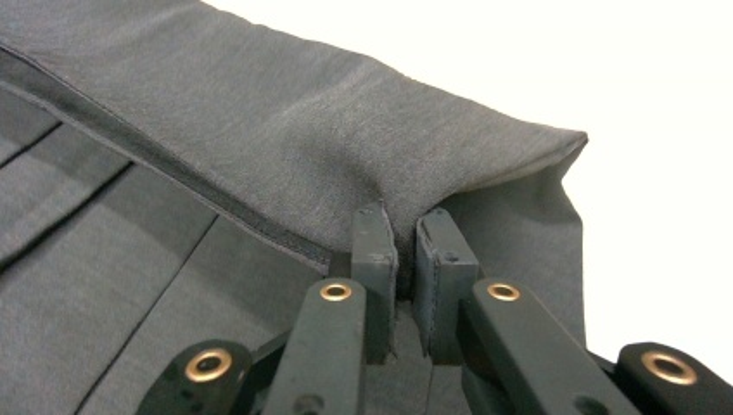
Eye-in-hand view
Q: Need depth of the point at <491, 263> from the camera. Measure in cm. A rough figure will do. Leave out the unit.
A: 16
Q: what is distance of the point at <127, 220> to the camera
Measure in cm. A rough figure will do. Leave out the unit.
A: 17
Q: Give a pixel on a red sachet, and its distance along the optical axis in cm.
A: Not in the image
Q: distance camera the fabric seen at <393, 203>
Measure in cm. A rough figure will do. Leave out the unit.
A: 12
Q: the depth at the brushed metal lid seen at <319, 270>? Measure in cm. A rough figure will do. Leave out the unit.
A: Brushed metal lid not found
